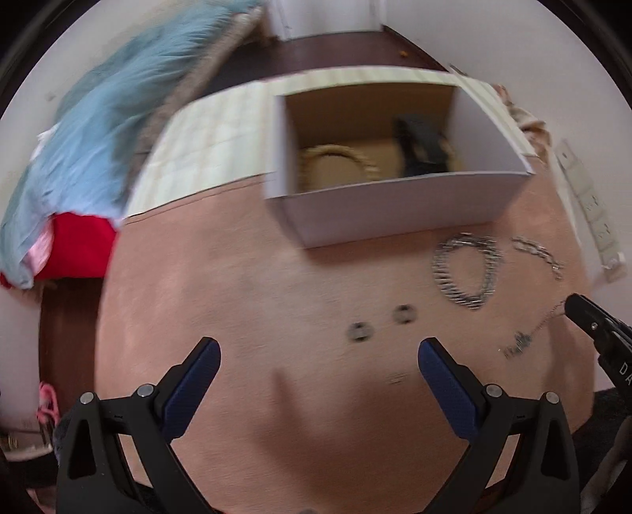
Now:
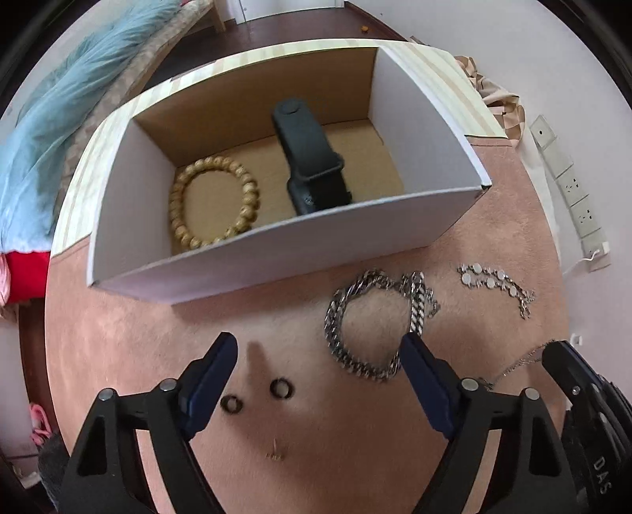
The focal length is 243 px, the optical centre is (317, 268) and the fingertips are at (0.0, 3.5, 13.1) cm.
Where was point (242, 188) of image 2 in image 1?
[365, 169]
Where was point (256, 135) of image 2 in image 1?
[367, 134]
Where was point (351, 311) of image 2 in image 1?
[450, 258]
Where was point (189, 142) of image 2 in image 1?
[317, 128]
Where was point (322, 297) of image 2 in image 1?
[429, 247]
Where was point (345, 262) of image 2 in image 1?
[443, 225]
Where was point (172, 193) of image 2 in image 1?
[300, 165]
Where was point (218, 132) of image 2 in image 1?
[341, 126]
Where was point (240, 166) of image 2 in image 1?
[360, 154]
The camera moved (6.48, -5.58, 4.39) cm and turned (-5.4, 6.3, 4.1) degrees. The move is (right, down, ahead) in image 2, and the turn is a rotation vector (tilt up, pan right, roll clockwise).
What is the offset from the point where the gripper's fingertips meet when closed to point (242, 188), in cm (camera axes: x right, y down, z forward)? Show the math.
Match in image 1: (365, 169)
Lens distortion: too large to triangulate
Depth by eye ≈ 15.8 cm
Right of the camera ≈ -5.3 cm
Down from the camera ≈ -5.6 cm
Offset = (right, down, depth) - fingertips = (-5.3, -5.6, 15.8) - (0.0, 3.5, 13.1) = (-5.3, -9.1, 2.7) cm
Between the fingers? no
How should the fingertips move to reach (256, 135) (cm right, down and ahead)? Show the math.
Match in image 1: (367, 134)
Lens distortion: too large to triangulate
Depth by eye ≈ 16.4 cm
Right of the camera ≈ -4.8 cm
Down from the camera ≈ -10.4 cm
Offset = (right, down, depth) - fingertips = (-4.8, -10.4, 16.4) - (0.0, 3.5, 13.1) = (-4.8, -13.9, 3.3) cm
Between the fingers? no
